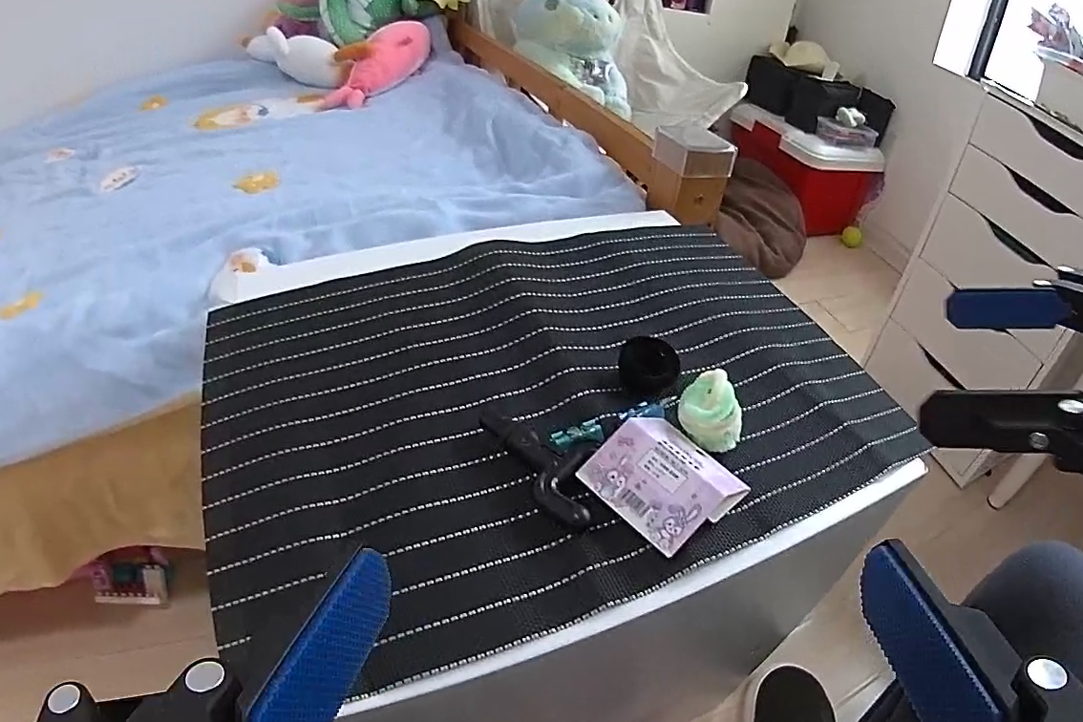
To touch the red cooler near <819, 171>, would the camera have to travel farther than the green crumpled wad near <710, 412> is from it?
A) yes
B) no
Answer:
A)
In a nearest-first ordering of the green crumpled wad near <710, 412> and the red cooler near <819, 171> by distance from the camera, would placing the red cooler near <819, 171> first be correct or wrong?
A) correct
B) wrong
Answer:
B)
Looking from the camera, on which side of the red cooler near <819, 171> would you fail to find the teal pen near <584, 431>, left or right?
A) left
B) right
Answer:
B)
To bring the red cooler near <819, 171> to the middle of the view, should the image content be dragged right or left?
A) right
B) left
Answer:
B)
